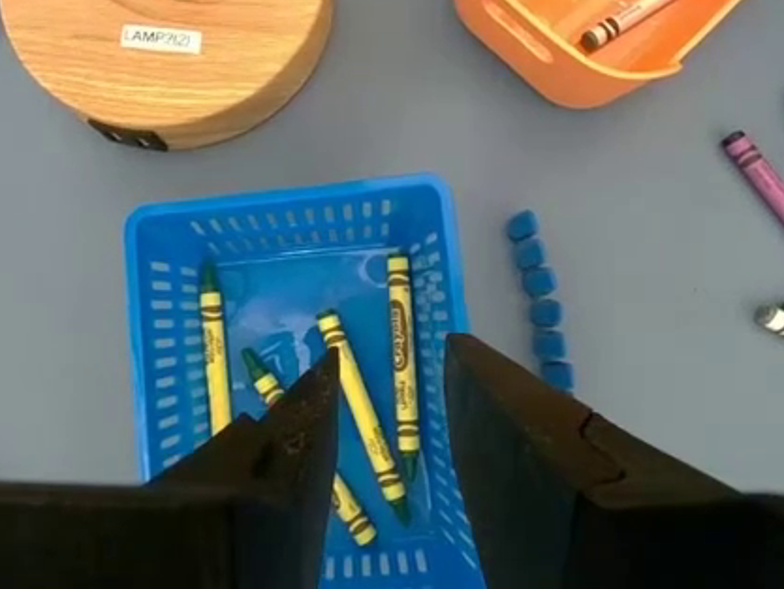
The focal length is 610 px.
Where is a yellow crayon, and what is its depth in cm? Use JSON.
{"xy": [361, 409], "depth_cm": 24.6}
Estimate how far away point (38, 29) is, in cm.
24.6
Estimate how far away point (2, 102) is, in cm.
27.8
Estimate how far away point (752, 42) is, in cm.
26.1
